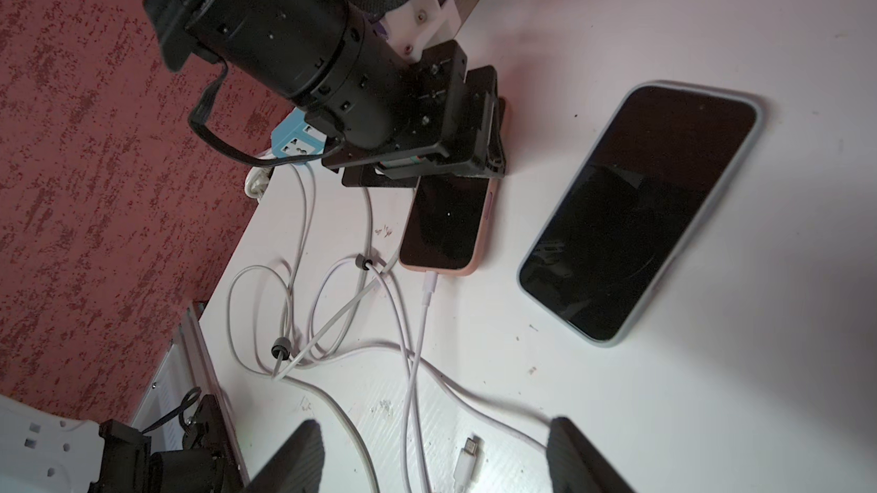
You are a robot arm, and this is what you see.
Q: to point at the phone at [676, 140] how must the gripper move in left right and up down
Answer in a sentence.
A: Shift 5.7 in to the right and 1.7 in up.
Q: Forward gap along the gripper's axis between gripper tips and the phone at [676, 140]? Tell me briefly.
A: Estimated 6.0 in.
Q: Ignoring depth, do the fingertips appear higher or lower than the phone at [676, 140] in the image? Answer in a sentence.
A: In the image, the fingertips appear lower than the phone at [676, 140].
